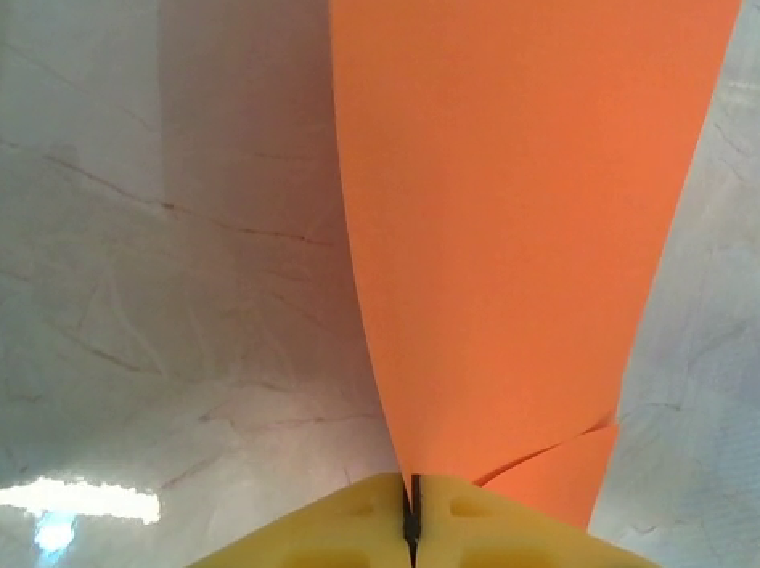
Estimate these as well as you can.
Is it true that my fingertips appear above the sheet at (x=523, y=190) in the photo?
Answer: No.
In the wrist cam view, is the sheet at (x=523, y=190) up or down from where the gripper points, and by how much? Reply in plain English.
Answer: Looks like 3.1 centimetres up.
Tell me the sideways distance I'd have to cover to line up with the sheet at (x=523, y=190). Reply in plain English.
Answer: 2.2 centimetres to the right.
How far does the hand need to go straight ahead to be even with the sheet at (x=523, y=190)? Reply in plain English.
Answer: Roughly 5.4 centimetres.
